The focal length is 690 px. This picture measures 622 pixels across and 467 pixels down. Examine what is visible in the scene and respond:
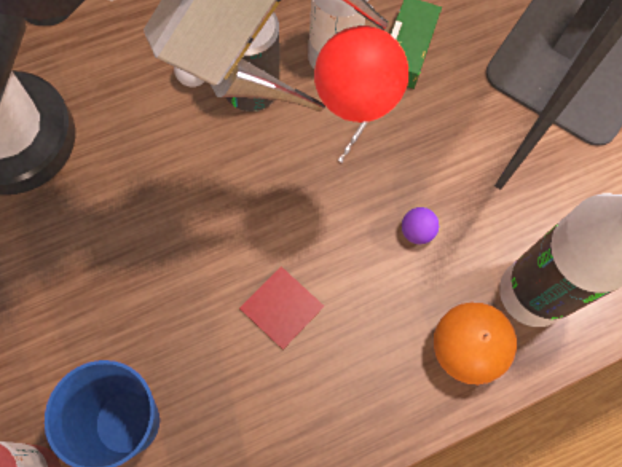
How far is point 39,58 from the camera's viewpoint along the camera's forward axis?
805 millimetres

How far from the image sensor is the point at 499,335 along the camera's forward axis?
646 mm

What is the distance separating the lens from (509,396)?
2.295ft

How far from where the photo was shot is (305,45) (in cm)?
82.5

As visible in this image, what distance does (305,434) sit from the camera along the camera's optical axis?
2.231 ft

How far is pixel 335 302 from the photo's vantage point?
72.4cm

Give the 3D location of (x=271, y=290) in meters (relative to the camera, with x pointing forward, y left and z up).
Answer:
(0.722, 0.041, -0.060)

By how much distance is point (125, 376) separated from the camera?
0.622 meters

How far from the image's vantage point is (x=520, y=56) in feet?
2.690

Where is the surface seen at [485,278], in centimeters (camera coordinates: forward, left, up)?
(73.9, -18.8, -4.8)

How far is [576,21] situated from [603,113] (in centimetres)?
11.2

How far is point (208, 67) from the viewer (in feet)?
1.521

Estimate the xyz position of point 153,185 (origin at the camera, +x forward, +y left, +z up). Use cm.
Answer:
(75.9, 17.3, 5.3)
